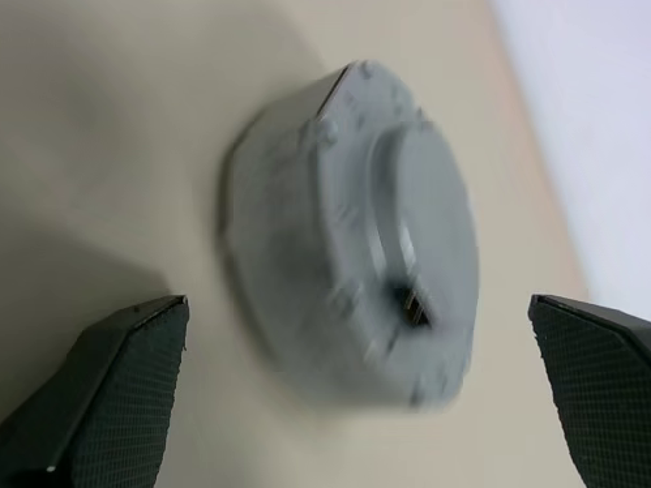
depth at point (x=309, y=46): 6.3 inches
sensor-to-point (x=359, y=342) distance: 3.9 inches
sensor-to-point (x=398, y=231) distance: 4.2 inches
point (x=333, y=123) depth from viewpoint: 4.0 inches
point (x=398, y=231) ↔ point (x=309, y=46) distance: 3.2 inches
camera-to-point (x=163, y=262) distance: 3.9 inches
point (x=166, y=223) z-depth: 4.0 inches
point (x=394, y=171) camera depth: 4.3 inches
